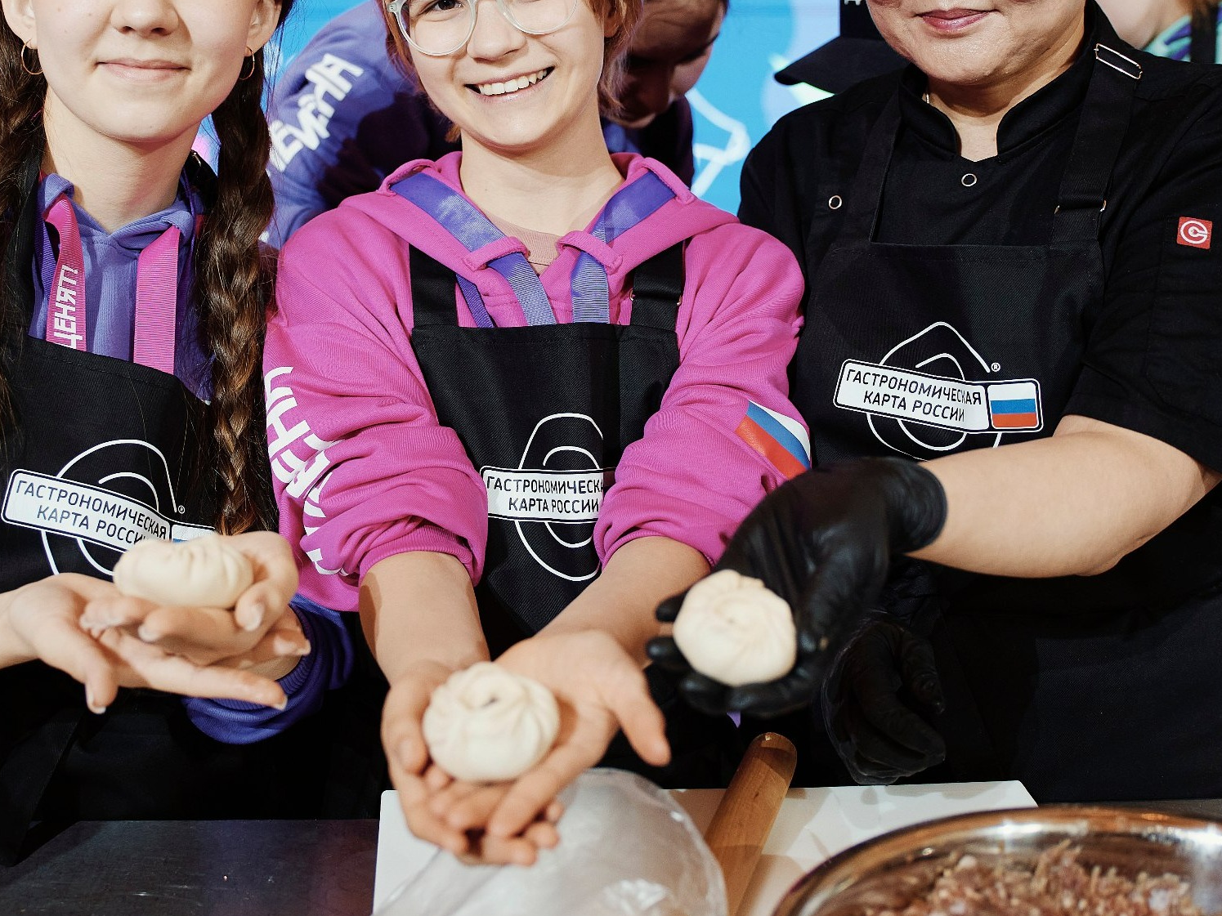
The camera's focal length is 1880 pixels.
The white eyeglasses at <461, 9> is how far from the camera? 1.35 meters
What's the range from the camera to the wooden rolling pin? 1.13 meters
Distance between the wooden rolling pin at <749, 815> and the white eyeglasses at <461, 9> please 0.59 meters
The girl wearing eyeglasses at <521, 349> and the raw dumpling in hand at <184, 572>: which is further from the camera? the girl wearing eyeglasses
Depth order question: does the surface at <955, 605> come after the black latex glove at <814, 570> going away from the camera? yes
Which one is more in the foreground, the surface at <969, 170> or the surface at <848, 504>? the surface at <848, 504>
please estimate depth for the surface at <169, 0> 1.33 meters
